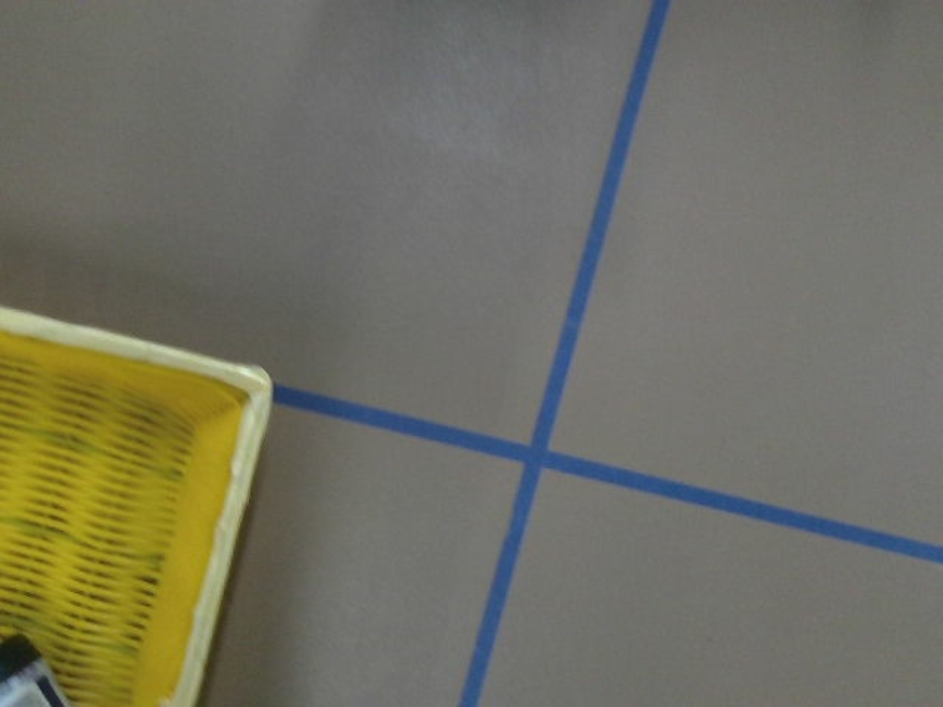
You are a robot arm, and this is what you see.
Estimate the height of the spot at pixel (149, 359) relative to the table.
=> 77 mm
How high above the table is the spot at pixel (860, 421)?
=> 0 mm
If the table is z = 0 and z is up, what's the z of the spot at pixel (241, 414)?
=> 73 mm
